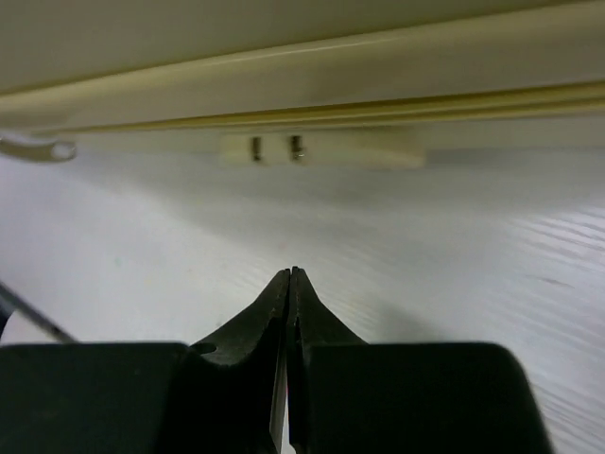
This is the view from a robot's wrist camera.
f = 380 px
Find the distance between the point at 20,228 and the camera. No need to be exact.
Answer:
approximately 342 millimeters
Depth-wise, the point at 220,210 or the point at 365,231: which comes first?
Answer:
the point at 365,231
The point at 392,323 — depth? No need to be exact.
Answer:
approximately 196 millimeters
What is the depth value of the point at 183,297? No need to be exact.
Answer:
approximately 256 millimeters
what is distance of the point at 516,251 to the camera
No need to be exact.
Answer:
approximately 174 millimeters
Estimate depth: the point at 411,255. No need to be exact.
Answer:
approximately 194 millimeters
